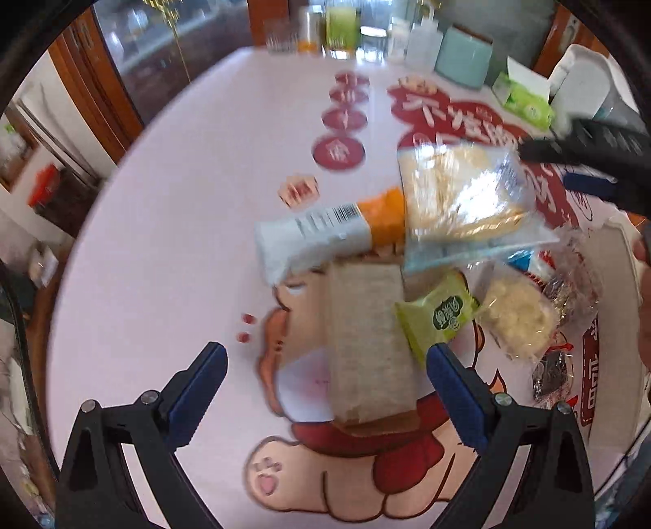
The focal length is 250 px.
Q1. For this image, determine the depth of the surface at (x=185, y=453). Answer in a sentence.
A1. Along the camera's viewing axis, the surface at (x=185, y=453) is 5.3 inches out.

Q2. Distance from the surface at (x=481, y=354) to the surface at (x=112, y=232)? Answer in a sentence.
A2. The surface at (x=112, y=232) and the surface at (x=481, y=354) sit about 15.2 inches from each other.

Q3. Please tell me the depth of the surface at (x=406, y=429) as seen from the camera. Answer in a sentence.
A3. From the viewpoint of this photo, the surface at (x=406, y=429) is 5.6 inches away.

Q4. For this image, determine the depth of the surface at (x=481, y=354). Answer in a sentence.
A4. As far as I can tell, the surface at (x=481, y=354) is 6.6 inches from the camera.

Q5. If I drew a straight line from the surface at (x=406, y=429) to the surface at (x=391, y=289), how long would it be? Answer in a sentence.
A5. In the real scene, the surface at (x=406, y=429) and the surface at (x=391, y=289) are separated by 3.9 inches, point to point.

